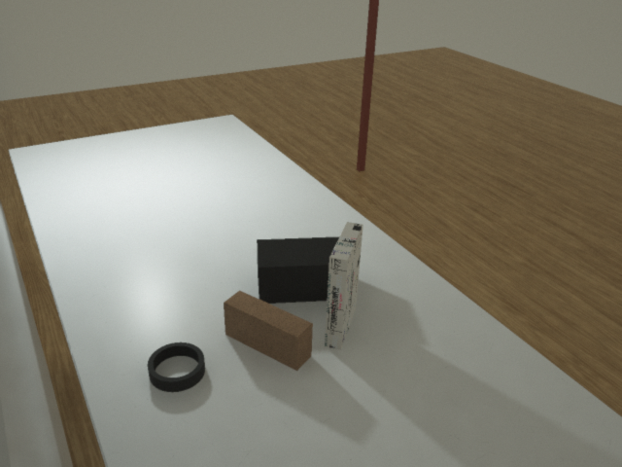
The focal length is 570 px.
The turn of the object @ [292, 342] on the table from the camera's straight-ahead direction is 57 deg.
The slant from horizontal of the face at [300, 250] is 0 deg.
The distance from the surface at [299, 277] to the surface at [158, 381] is 33.1 cm.
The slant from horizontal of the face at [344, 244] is 0 deg.
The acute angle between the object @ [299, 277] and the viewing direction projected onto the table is 82 deg.
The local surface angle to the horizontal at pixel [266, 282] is 90 deg.
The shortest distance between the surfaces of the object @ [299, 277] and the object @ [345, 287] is 1.8 cm.
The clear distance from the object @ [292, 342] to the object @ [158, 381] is 7.1 cm.
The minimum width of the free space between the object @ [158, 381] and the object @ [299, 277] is 17.9 cm.
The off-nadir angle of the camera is 59 deg.
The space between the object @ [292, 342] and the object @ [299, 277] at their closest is 6.3 cm.
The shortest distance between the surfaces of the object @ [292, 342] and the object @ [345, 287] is 3.5 cm.
